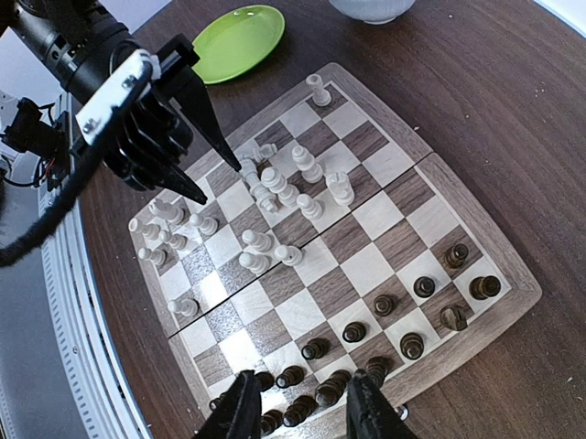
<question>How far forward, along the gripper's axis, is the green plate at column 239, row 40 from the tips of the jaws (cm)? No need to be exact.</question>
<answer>Estimated 38 centimetres.</answer>
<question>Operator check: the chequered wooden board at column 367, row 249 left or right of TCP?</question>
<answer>It's right for the chequered wooden board at column 367, row 249.</answer>
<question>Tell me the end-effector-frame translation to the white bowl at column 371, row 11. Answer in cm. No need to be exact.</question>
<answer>In the gripper's own frame, the offset from the fingertips to the white bowl at column 371, row 11 is 8 centimetres right, 18 centimetres up and 28 centimetres forward.</answer>
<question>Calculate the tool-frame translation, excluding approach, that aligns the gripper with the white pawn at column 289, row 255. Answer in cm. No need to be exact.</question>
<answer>The sideways and vertical offset from the gripper's axis to the white pawn at column 289, row 255 is 1 centimetre left and 3 centimetres down.</answer>
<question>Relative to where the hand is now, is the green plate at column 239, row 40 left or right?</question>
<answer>Left, I think.</answer>
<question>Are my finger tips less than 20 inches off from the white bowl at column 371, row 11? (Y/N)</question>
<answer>Y</answer>
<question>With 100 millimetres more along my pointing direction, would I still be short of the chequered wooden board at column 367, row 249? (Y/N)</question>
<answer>Y</answer>
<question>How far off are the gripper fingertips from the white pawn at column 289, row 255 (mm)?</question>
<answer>roughly 142 millimetres</answer>
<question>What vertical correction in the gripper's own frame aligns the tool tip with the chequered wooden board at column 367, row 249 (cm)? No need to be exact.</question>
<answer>Move the gripper 3 centimetres down.</answer>
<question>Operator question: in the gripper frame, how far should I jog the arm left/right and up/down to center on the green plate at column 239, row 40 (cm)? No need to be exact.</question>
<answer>Move the gripper 8 centimetres left and 16 centimetres up.</answer>
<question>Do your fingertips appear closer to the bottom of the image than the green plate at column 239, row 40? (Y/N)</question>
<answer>Y.</answer>
